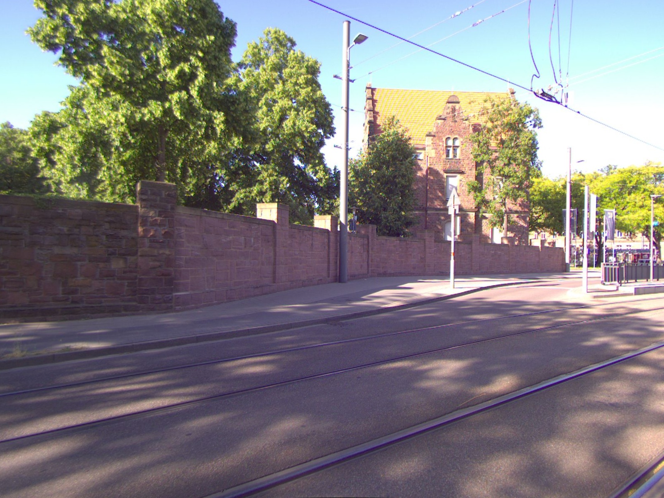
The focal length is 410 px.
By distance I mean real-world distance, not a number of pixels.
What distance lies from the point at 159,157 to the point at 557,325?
53.6 ft

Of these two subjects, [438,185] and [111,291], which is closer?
[111,291]

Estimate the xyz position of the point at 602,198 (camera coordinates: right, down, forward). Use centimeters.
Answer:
(3464, -619, 5107)

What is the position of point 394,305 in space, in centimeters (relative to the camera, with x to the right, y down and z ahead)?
(173, 150, 1125)

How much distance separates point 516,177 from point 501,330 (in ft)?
104

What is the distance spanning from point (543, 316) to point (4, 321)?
11.4 metres

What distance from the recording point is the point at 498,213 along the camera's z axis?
38.6 metres

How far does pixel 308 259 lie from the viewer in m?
15.3

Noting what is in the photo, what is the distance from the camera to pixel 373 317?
30.7 ft

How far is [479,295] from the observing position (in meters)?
14.0

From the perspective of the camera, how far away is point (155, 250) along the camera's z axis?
29.8 ft

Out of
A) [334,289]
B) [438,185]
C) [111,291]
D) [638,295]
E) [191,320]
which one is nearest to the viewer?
[191,320]

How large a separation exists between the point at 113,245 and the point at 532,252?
31847mm

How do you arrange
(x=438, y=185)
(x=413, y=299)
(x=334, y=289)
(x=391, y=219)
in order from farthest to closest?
(x=438, y=185)
(x=391, y=219)
(x=334, y=289)
(x=413, y=299)

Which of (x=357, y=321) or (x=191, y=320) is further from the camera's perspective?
(x=357, y=321)

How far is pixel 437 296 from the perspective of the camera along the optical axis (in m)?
13.8

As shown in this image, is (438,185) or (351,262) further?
(438,185)

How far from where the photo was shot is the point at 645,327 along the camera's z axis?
27.3ft

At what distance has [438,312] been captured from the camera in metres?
10.2

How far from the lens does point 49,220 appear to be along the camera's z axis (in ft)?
26.6

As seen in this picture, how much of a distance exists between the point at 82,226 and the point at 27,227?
874 mm

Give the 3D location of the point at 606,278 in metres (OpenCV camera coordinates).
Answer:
(12.06, 1.25, 17.52)

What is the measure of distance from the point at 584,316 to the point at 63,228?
11.7 metres
